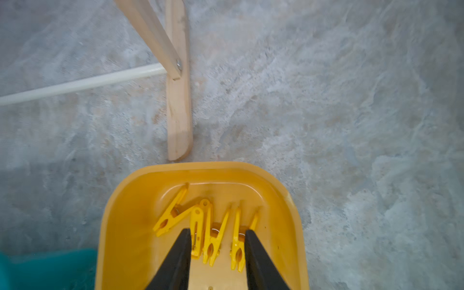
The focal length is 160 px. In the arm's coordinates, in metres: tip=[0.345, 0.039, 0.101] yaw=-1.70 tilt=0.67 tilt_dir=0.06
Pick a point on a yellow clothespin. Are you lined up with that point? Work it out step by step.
Yellow clothespin: pixel (213, 237)
Spot straight below the gripper: (235, 209)
Error right in the picture ≈ -0.023 m
Error up in the picture ≈ -0.026 m
Picture right, in the arm's axes = (cos(yaw), sin(yaw)) = (cos(-1.70), sin(-1.70)) = (-0.129, -0.992)
Picture up, in the arm's axes = (-sin(yaw), cos(yaw)) = (0.992, -0.129)
Move = error right × picture right + error up × picture up = -0.023 × (-0.129, -0.992) + (-0.026) × (0.992, -0.129) = (-0.023, 0.026) m
Goal = tip + move = (0.345, 0.039) + (-0.023, 0.026) = (0.322, 0.065) m
Length of the move = √((-0.023)² + 0.026²) = 0.035 m
Lined up (within 0.02 m)? 0.035 ≥ 0.02, so no
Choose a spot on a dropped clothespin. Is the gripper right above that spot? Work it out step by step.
Dropped clothespin: pixel (237, 252)
Spot straight below the gripper: (235, 209)
Error right in the picture ≈ 0.003 m
Error up in the picture ≈ -0.039 m
Picture right, in the arm's axes = (cos(yaw), sin(yaw)) = (cos(-1.70), sin(-1.70)) = (-0.129, -0.992)
Picture up, in the arm's axes = (-sin(yaw), cos(yaw)) = (0.992, -0.129)
Move = error right × picture right + error up × picture up = 0.003 × (-0.129, -0.992) + (-0.039) × (0.992, -0.129) = (-0.039, 0.002) m
Goal = tip + move = (0.345, 0.039) + (-0.039, 0.002) = (0.306, 0.041) m
Length of the move = √((-0.039)² + 0.002²) = 0.039 m
Lined up (within 0.02 m)? 0.039 ≥ 0.02, so no
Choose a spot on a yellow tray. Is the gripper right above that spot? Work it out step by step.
Yellow tray: pixel (133, 252)
Spot straight below the gripper: (235, 209)
Error right in the picture ≈ -0.102 m
Error up in the picture ≈ -0.037 m
Picture right, in the arm's axes = (cos(yaw), sin(yaw)) = (cos(-1.70), sin(-1.70)) = (-0.129, -0.992)
Picture up, in the arm's axes = (-sin(yaw), cos(yaw)) = (0.992, -0.129)
Move = error right × picture right + error up × picture up = -0.102 × (-0.129, -0.992) + (-0.037) × (0.992, -0.129) = (-0.024, 0.106) m
Goal = tip + move = (0.345, 0.039) + (-0.024, 0.106) = (0.321, 0.145) m
Length of the move = √((-0.024)² + 0.106²) = 0.109 m
Lined up (within 0.02 m)? 0.109 ≥ 0.02, so no
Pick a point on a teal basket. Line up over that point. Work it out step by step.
Teal basket: pixel (60, 270)
Spot straight below the gripper: (235, 209)
Error right in the picture ≈ -0.161 m
Error up in the picture ≈ -0.048 m
Picture right, in the arm's axes = (cos(yaw), sin(yaw)) = (cos(-1.70), sin(-1.70)) = (-0.129, -0.992)
Picture up, in the arm's axes = (-sin(yaw), cos(yaw)) = (0.992, -0.129)
Move = error right × picture right + error up × picture up = -0.161 × (-0.129, -0.992) + (-0.048) × (0.992, -0.129) = (-0.027, 0.166) m
Goal = tip + move = (0.345, 0.039) + (-0.027, 0.166) = (0.318, 0.205) m
Length of the move = √((-0.027)² + 0.166²) = 0.168 m
Lined up already (within 0.02 m)? 0.168 ≥ 0.02, so no
